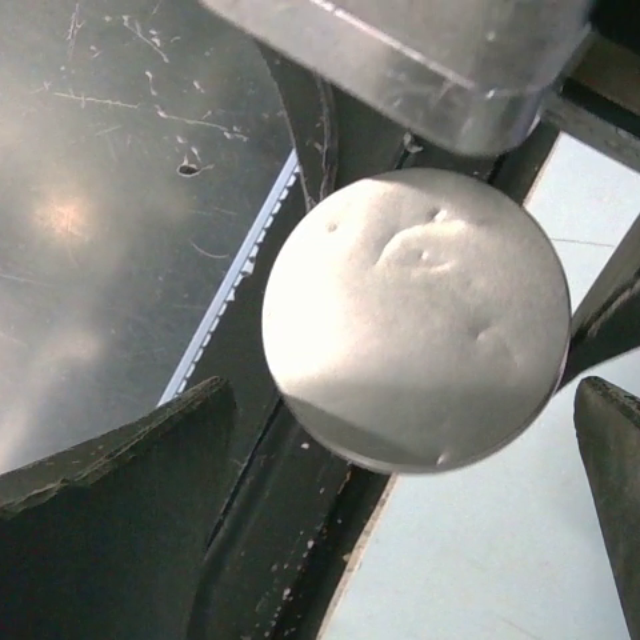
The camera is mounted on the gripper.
The round metal disc sits 24 mm from the gripper's fingertips.
